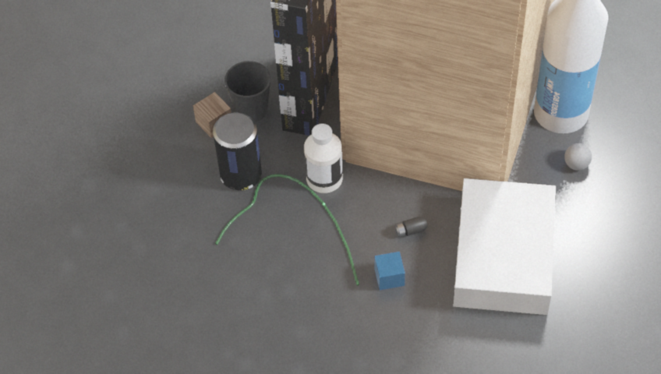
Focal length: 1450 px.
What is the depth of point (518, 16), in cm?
188.0
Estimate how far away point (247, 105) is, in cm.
228.1
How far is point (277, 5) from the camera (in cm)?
206.5
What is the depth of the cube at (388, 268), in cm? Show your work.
Physical span ≈ 5.1 cm
Edges: (386, 254), (392, 288)
Apparent span = sqrt((392 - 386)^2 + (288 - 254)^2) = 35 px
Depth = focal length * physical span / apparent span = 1450 * 5.1 / 35 = 211.3 cm
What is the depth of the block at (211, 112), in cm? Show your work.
Physical span ≈ 5.6 cm
Edges: (199, 125), (224, 101)
Apparent span = sqrt((224 - 199)^2 + (125 - 101)^2) = 35 px
Depth = focal length * physical span / apparent span = 1450 * 5.6 / 35 = 232.0 cm
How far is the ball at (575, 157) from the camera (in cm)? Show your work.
Physical span ≈ 4.2 cm
Edges: (566, 162), (590, 150)
Apparent span = sqrt((590 - 566)^2 + (162 - 150)^2) = 27 px
Depth = focal length * physical span / apparent span = 1450 * 4.2 / 27 = 225.6 cm
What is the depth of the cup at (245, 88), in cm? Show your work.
Physical span ≈ 8.5 cm
Edges: (243, 113), (249, 60)
Apparent span = sqrt((249 - 243)^2 + (113 - 60)^2) = 53 px
Depth = focal length * physical span / apparent span = 1450 * 8.5 / 53 = 232.5 cm
